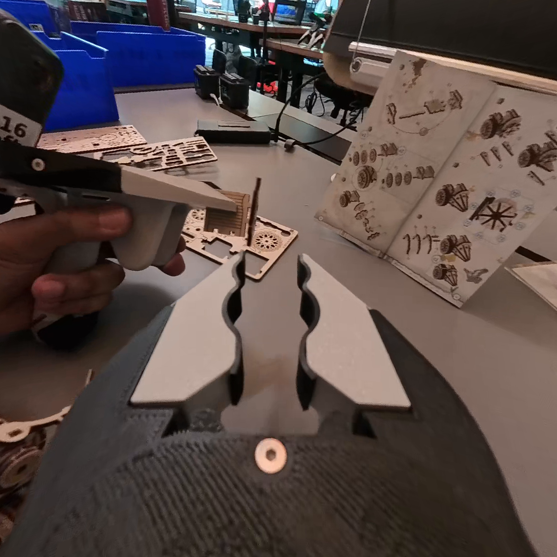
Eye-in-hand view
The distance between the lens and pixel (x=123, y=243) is 0.153m.
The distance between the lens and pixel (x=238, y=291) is 0.104m.
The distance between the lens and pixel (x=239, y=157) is 0.427m.
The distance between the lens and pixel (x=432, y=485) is 0.047m.
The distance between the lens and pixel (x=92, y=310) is 0.172m.
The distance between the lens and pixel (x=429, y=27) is 0.245m.
